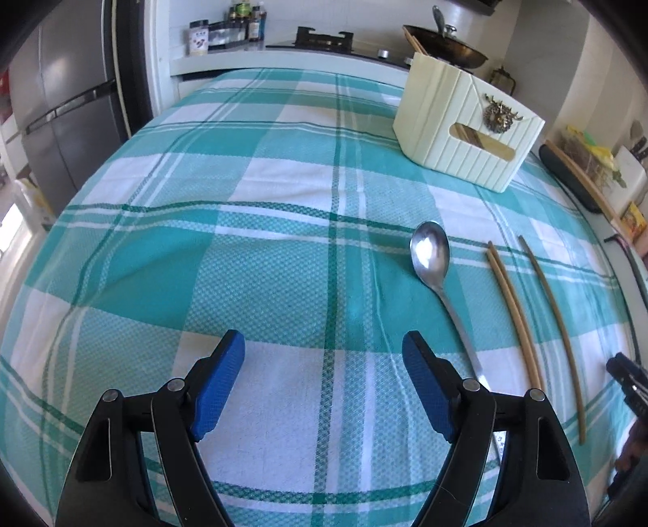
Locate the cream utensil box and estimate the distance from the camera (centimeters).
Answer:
(461, 134), 20.6 centimeters

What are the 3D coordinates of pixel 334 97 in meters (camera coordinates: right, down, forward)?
(0.022, -0.295, 0.359)

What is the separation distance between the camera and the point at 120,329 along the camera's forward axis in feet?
0.35

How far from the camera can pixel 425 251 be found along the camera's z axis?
0.15m

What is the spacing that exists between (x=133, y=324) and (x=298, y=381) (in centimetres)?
9.8

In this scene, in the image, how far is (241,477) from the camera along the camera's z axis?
7.9cm

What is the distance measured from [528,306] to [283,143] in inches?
10.96

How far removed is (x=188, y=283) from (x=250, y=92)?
37.5cm

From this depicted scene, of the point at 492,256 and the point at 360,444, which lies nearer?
the point at 360,444

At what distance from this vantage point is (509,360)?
128 mm

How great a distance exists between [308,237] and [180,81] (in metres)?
0.68

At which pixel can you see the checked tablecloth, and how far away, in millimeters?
(251, 260), 146 millimeters

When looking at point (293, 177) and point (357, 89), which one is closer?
point (293, 177)

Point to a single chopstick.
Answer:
(553, 307)

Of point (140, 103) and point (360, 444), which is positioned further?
point (140, 103)

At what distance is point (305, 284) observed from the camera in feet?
0.47

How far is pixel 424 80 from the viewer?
19.3 cm

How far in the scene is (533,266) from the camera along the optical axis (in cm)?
18.7

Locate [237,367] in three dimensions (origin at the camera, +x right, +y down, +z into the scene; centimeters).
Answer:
(-3.8, 4.5, 10.4)

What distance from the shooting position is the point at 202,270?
137 millimetres

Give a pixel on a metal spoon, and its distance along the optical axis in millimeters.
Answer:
[432, 260], 151 millimeters
